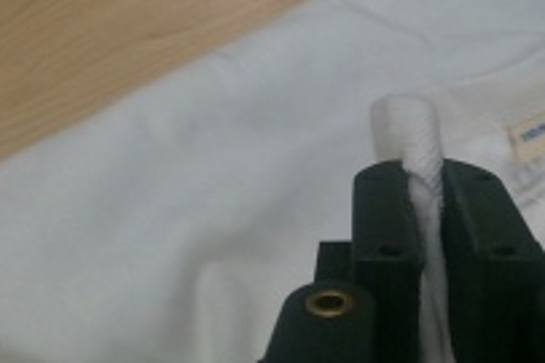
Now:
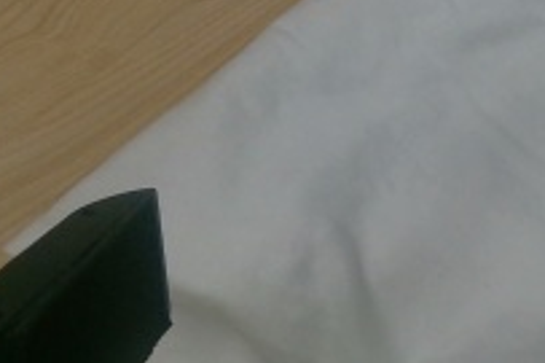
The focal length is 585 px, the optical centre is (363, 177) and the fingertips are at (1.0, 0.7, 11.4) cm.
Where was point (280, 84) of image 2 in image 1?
[205, 109]
